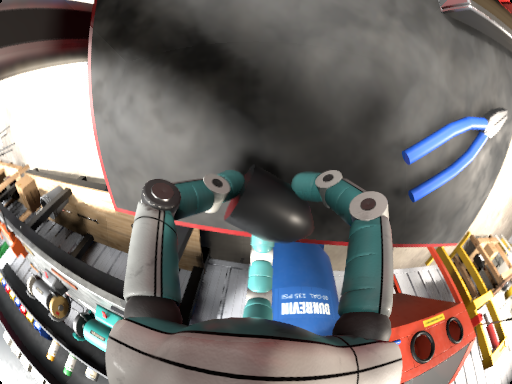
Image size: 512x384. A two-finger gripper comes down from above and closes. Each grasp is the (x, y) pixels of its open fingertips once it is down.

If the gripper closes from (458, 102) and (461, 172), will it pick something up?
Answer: Yes

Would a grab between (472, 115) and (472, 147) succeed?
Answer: No

